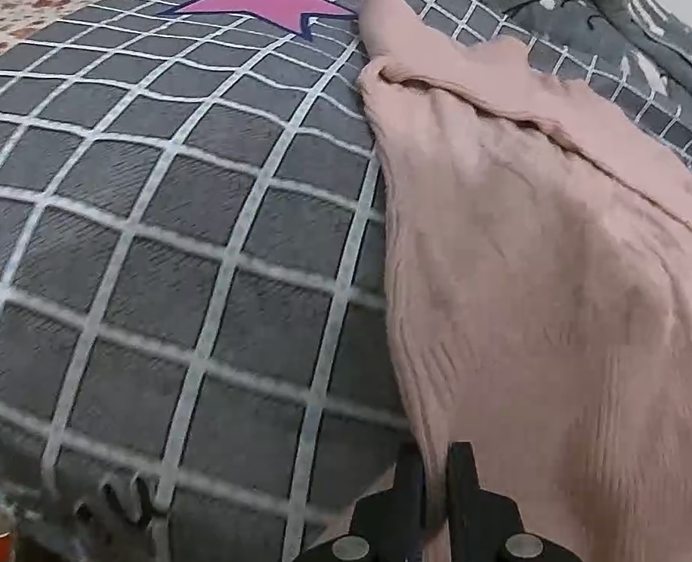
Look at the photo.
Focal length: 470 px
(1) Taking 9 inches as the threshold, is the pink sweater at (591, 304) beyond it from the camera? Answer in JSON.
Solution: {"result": false}
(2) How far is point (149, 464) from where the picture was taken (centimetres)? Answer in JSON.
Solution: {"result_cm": 13.0}
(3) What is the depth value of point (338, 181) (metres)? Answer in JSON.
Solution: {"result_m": 0.191}
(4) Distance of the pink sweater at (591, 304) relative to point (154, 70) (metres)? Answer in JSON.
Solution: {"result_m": 0.240}
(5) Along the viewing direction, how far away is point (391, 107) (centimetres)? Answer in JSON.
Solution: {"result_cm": 24.0}
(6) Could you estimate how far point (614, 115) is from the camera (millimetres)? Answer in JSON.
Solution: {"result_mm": 420}
